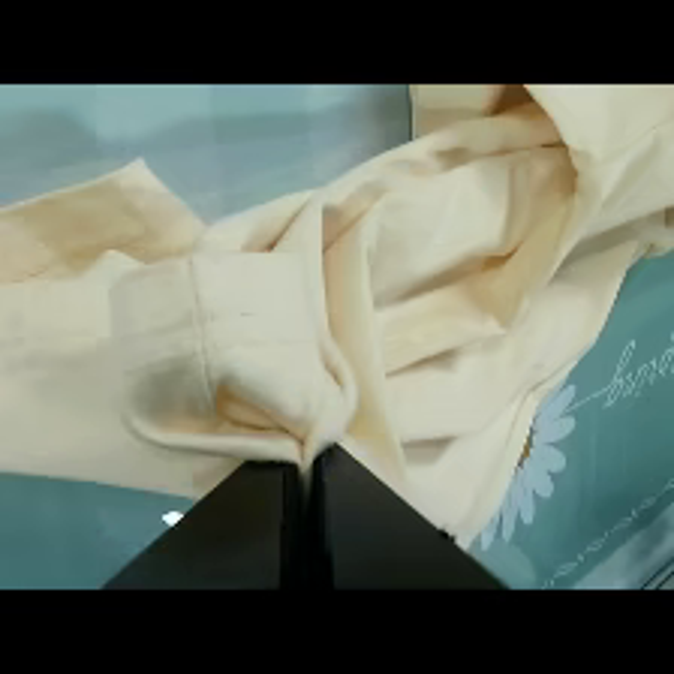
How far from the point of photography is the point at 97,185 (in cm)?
20.3

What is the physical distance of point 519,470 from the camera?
0.383m

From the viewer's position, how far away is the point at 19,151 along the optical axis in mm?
191

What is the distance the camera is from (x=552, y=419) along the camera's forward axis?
0.395 meters

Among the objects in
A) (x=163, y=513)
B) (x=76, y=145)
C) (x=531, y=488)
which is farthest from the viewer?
(x=531, y=488)

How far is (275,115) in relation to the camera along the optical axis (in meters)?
0.239

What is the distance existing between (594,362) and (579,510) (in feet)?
0.307

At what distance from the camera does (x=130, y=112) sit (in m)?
0.208

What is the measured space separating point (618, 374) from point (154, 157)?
325mm

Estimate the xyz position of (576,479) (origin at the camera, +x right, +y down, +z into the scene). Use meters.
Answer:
(0.155, 0.078, 0.427)

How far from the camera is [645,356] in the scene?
17.76 inches

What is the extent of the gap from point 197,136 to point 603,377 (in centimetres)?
29.8

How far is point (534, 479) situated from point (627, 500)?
0.123 metres

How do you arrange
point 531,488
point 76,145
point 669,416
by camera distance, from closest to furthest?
1. point 76,145
2. point 531,488
3. point 669,416

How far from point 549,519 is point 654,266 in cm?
16.4

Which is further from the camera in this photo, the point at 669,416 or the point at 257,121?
the point at 669,416

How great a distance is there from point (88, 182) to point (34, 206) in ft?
0.056

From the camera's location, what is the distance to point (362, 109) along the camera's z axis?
0.861 feet

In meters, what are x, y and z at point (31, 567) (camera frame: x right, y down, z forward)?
(-0.085, 0.066, 0.218)

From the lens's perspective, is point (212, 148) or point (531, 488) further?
point (531, 488)

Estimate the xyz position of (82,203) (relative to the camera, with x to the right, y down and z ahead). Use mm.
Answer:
(-65, -41, 203)

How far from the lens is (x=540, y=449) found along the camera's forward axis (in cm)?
39.3

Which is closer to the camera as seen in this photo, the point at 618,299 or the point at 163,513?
the point at 163,513
